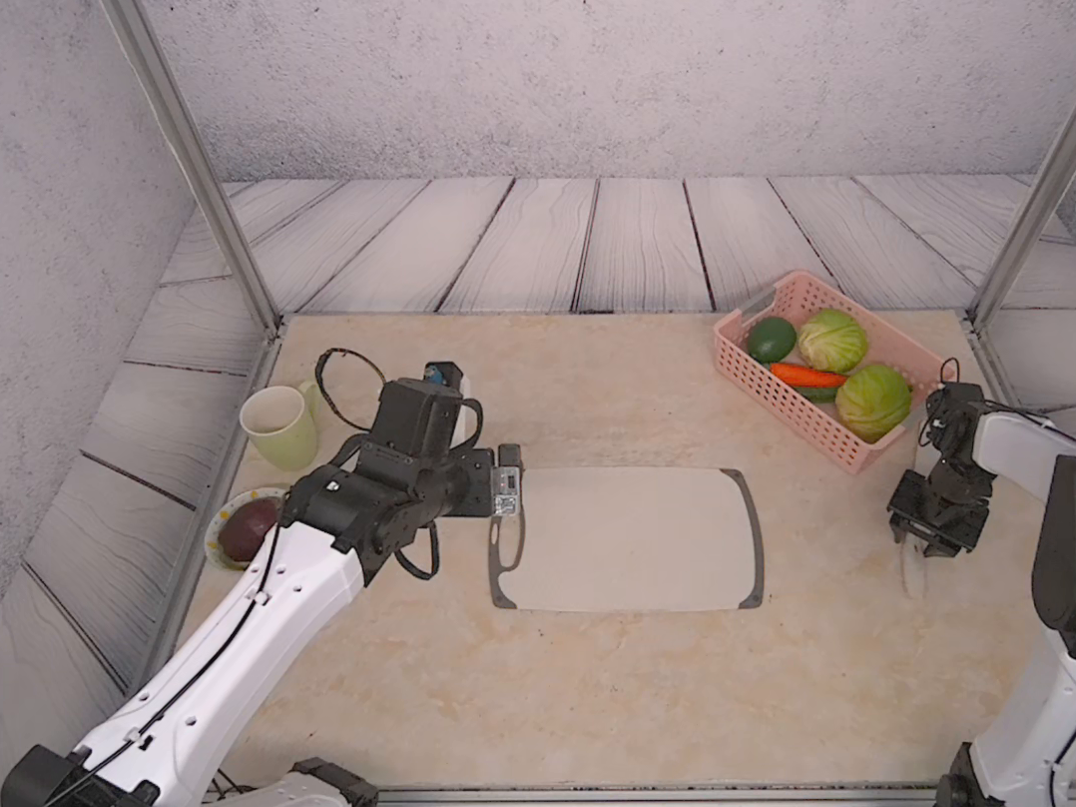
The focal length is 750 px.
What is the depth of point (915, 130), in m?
1.025
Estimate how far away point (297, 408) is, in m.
0.989
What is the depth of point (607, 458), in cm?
106.0
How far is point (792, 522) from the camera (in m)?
0.995
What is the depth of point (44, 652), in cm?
75.9
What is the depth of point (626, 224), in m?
1.135
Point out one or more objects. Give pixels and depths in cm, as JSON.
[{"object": "orange carrot", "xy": [800, 377], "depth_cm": 112.3}, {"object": "dark green avocado", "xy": [771, 340], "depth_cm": 115.0}]
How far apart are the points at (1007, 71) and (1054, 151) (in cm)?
15.2
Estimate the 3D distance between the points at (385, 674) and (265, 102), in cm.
73.9
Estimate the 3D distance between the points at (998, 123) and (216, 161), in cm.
107.5
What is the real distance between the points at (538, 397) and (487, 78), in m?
0.452
